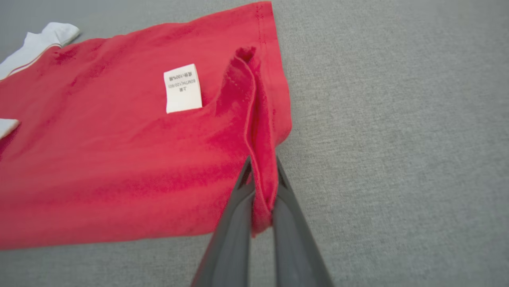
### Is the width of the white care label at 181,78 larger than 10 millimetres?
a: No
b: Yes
b

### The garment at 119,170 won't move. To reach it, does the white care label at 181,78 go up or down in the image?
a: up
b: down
b

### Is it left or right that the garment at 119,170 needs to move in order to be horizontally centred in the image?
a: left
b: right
b

